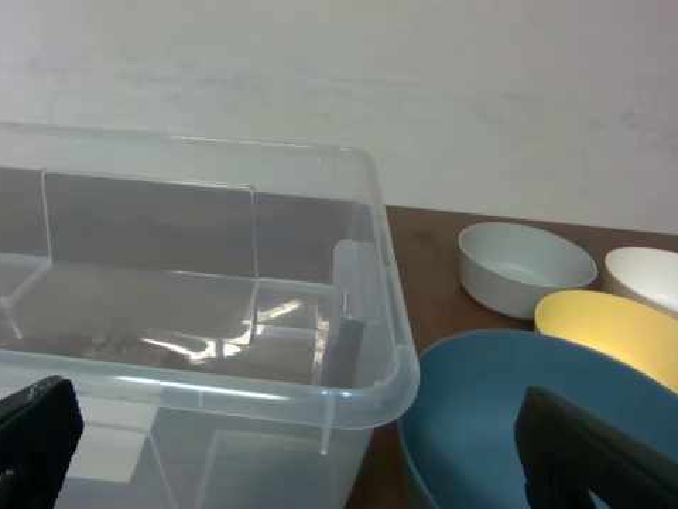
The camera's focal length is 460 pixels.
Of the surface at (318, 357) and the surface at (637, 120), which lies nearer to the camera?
The surface at (318, 357), by the look of it.

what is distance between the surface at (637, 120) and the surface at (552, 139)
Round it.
About 0.09 m, straight-line.

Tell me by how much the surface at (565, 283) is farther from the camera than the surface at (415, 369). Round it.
0.31 m behind.

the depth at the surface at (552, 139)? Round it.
Estimated at 0.59 m.

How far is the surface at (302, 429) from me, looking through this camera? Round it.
It's 0.17 m away.

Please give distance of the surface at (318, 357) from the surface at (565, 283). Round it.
That's roughly 0.27 m.

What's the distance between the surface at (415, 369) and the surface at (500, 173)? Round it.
Around 0.49 m.

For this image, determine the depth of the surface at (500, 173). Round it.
The camera is 0.61 m from the surface at (500, 173).

